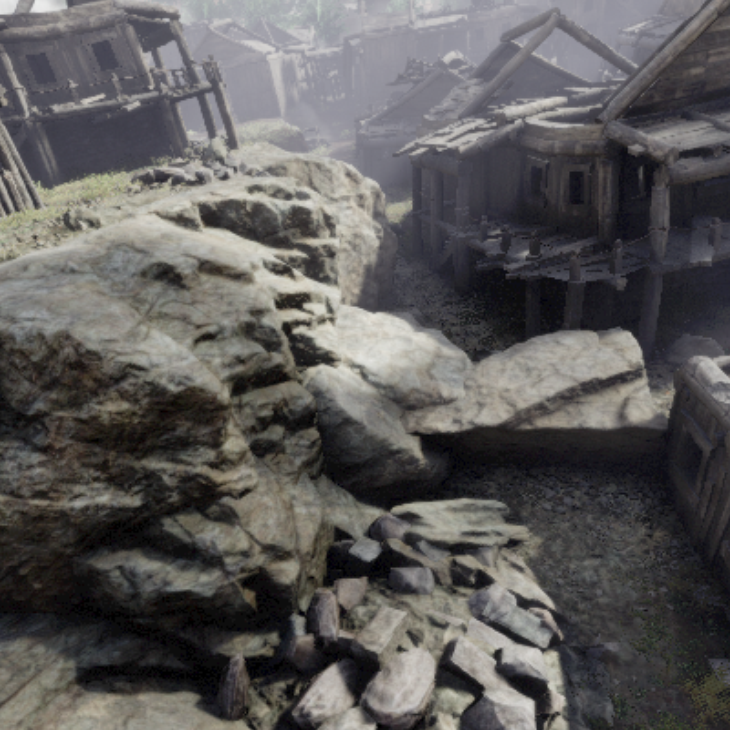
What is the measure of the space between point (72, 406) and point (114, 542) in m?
2.18

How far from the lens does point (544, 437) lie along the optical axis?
12.8 metres

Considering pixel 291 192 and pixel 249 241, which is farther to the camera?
pixel 291 192

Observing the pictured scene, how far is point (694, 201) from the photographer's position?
18.6 meters

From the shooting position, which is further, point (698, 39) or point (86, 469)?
point (698, 39)

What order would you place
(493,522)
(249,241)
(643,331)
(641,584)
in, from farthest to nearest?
(643,331), (249,241), (493,522), (641,584)

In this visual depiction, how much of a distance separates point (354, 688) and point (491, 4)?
6804cm

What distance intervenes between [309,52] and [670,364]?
5631 centimetres

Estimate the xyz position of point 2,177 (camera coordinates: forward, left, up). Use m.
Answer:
(15.00, 9.38, 4.77)

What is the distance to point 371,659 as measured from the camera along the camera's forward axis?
809 cm

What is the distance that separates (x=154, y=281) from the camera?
10.7m

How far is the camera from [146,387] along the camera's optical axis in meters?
8.34

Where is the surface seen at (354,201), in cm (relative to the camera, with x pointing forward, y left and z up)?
(2002, 41, 530)

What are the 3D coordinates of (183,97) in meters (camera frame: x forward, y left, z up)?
(23.52, 7.17, 10.31)

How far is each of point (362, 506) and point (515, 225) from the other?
13.4m

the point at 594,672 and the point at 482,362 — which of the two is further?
the point at 482,362

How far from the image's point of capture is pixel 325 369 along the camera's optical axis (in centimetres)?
1340

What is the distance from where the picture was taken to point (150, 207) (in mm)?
14695

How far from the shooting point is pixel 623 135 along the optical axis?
1657cm

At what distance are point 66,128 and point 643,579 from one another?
24.3 metres

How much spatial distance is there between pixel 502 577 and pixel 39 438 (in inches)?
313

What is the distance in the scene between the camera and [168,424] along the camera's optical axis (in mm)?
8627

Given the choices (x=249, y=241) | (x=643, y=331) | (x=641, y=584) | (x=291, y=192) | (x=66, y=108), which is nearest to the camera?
(x=641, y=584)
